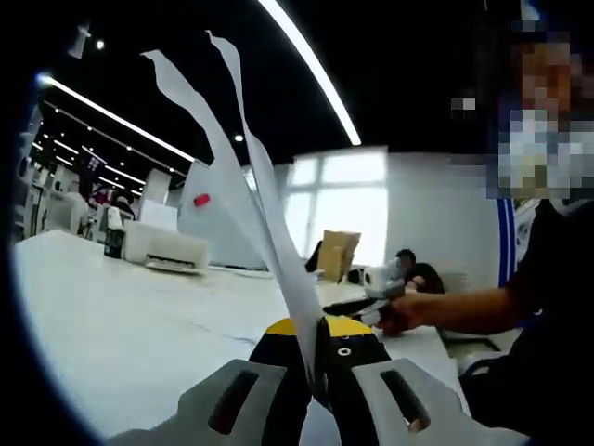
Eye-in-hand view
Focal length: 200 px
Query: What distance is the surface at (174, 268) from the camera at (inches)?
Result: The camera is 22.7 inches from the surface at (174, 268).
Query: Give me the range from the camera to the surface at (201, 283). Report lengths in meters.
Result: Roughly 0.551 meters from the viewpoint.
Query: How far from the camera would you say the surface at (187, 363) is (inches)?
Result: 5.4 inches or so.
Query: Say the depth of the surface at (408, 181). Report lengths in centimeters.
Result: I'd say 246.4 centimeters.
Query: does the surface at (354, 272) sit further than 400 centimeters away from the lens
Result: no
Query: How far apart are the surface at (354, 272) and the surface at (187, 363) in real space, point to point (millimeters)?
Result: Close to 1514 millimeters.
